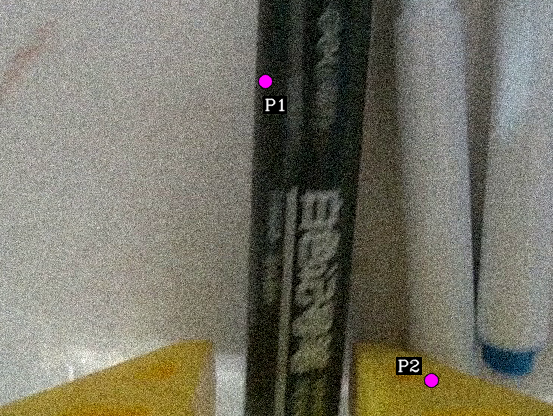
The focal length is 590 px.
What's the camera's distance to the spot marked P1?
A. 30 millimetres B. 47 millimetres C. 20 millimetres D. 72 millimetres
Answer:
D
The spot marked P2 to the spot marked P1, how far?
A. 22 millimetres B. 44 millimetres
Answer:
B
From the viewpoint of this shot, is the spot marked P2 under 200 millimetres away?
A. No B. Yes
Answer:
B
